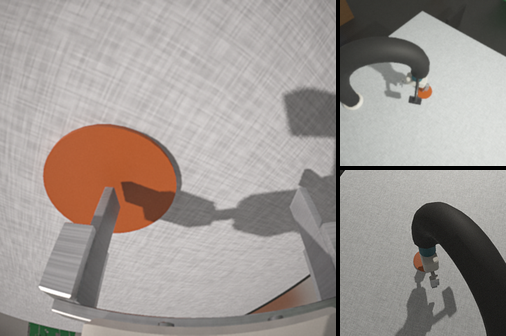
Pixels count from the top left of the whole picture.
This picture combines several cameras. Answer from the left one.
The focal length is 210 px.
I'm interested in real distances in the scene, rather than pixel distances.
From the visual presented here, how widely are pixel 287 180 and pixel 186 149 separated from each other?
9.1 centimetres

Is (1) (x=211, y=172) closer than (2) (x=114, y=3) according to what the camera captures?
No

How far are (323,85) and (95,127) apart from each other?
0.14 metres

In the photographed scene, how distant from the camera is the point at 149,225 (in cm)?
15.7

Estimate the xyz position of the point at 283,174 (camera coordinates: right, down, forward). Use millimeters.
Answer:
(87, 5, 145)

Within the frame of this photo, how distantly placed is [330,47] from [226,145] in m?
0.10

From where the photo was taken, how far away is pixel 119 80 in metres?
0.10

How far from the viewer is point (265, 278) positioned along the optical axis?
0.28 m

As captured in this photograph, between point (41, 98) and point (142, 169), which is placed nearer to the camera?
point (41, 98)

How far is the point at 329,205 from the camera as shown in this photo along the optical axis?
0.607ft

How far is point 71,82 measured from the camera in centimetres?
9.1

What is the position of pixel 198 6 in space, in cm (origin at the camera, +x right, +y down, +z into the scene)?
(1.2, -7.4, 7.7)

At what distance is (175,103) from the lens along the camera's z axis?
10.5 cm

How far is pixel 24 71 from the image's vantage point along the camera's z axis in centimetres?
8.3

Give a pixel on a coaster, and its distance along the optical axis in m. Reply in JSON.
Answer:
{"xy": [110, 165], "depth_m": 0.117}

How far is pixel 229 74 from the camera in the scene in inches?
3.86

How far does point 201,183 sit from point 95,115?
0.08 meters
